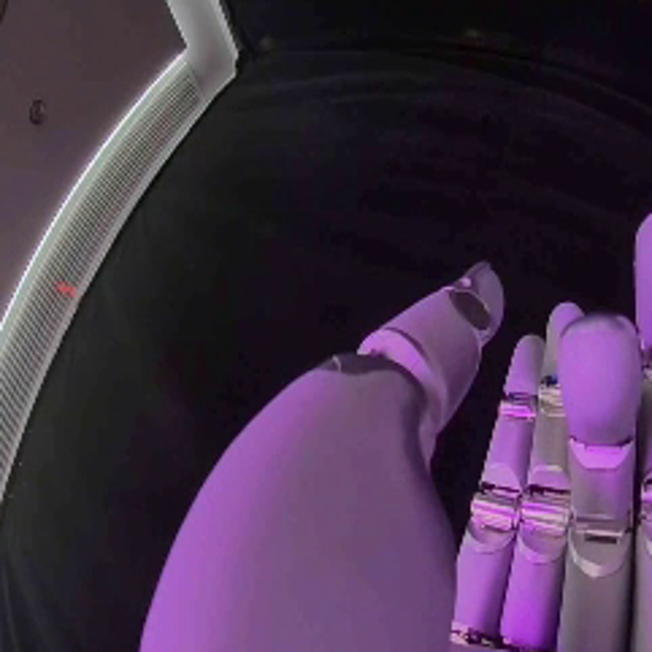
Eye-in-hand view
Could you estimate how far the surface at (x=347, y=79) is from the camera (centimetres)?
It's about 127 cm away.
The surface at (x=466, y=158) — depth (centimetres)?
89 cm, roughly.
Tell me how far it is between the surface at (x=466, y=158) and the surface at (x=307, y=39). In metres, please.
I get 1.10 m.
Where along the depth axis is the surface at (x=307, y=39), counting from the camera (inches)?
That's 62 in.
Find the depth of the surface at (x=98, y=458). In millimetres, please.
Its depth is about 870 mm.
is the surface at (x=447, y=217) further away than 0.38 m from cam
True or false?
True.
